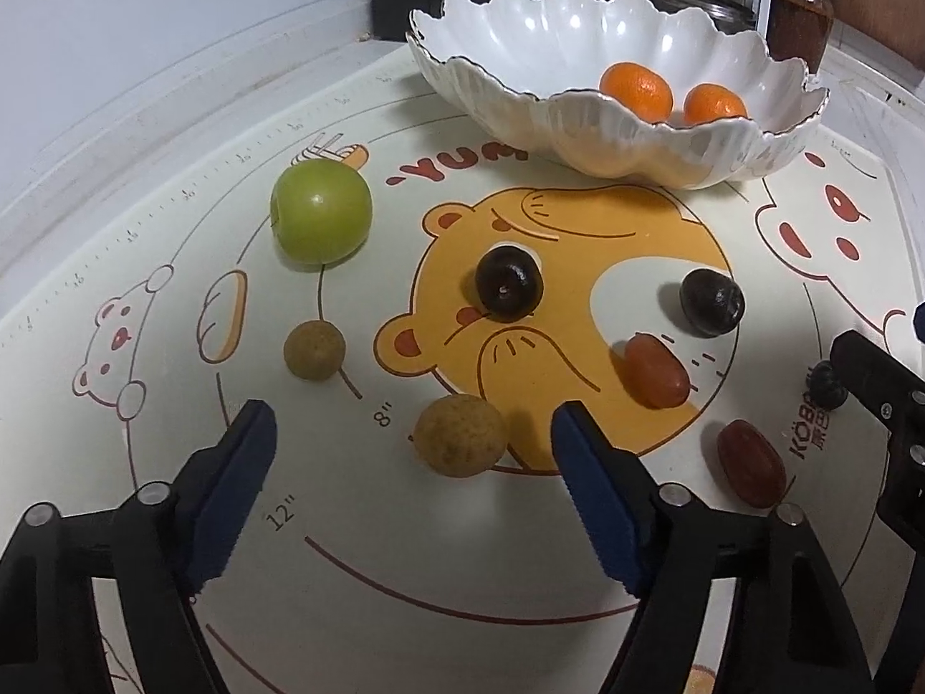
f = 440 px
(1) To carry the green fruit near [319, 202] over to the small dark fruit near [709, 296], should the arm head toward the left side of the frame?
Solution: No.
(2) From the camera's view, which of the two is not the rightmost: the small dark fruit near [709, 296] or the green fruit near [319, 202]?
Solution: The green fruit.
